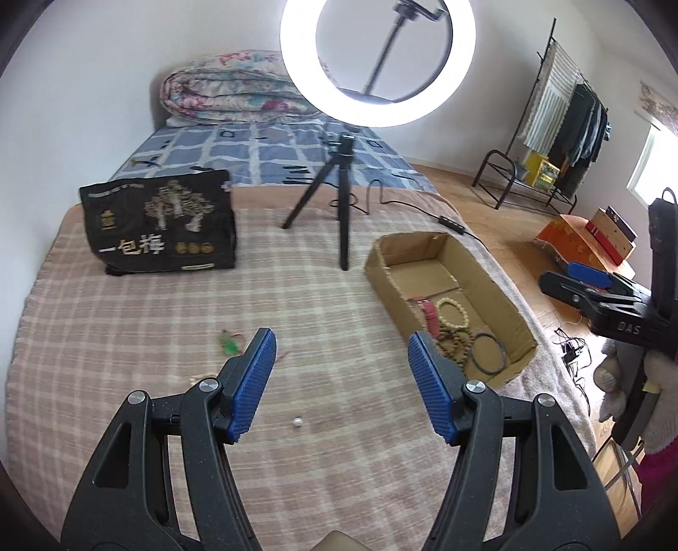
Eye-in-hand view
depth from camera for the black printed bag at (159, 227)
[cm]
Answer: Approximately 28.7 cm
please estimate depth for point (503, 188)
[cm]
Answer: Approximately 202.5 cm
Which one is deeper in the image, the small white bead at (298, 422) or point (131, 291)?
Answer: Point (131, 291)
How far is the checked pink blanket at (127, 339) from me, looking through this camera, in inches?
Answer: Approximately 9.4 in
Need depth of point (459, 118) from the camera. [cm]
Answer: Approximately 163.0 cm
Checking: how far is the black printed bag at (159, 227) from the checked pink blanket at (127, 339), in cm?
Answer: Approximately 15.4 cm
